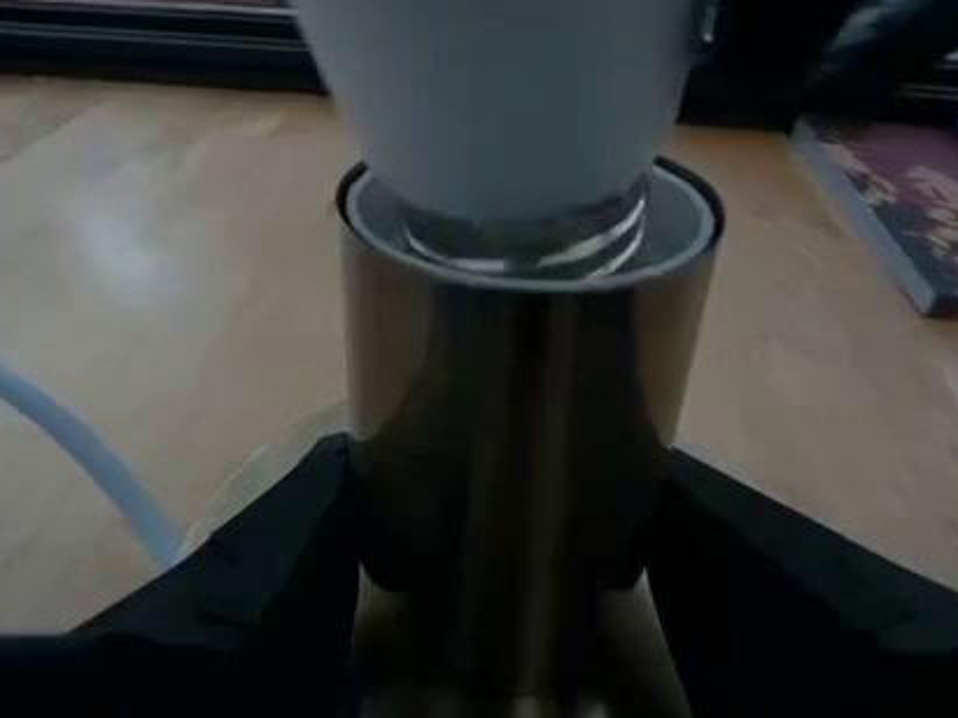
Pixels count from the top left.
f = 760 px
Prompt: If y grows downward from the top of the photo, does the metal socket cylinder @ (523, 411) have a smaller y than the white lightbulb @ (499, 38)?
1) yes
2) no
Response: 2

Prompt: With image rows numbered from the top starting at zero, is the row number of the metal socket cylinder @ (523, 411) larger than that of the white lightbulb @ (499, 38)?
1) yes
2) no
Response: 1

